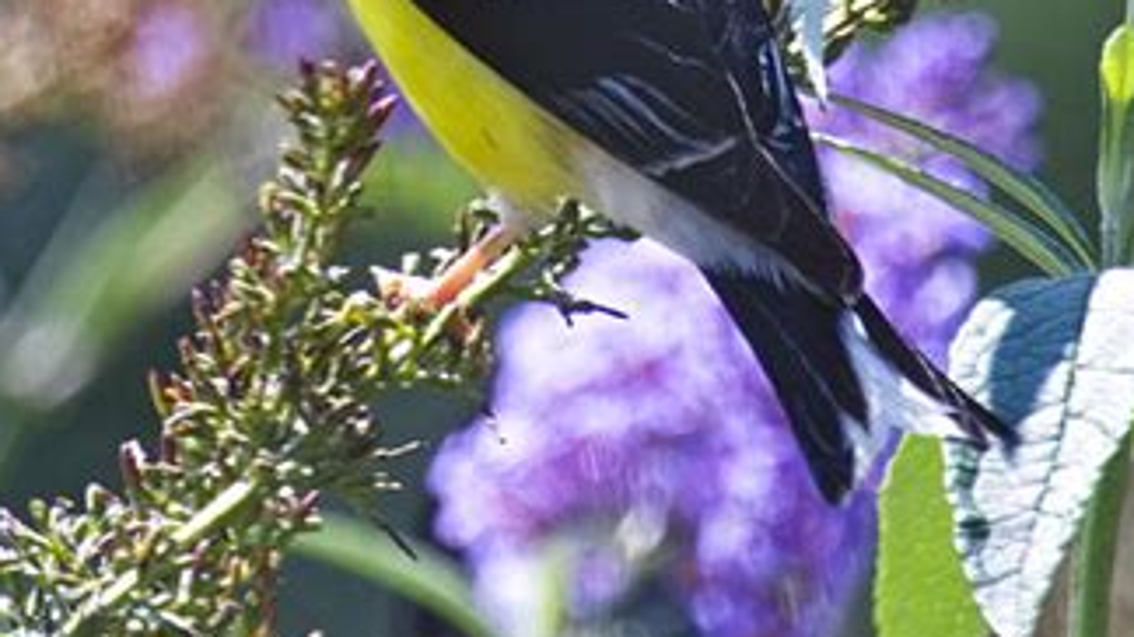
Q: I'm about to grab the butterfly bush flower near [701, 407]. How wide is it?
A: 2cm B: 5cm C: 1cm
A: B
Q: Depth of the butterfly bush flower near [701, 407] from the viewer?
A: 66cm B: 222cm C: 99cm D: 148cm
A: A
